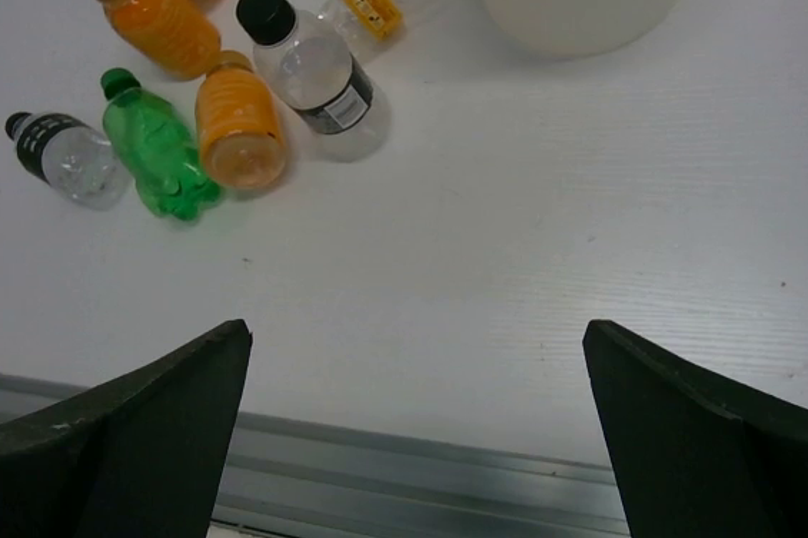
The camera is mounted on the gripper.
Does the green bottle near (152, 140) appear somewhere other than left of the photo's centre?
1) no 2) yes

1) no

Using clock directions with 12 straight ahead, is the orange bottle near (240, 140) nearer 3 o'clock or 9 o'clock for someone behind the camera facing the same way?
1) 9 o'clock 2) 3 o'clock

1) 9 o'clock

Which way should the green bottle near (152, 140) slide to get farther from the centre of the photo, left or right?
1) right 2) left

2) left

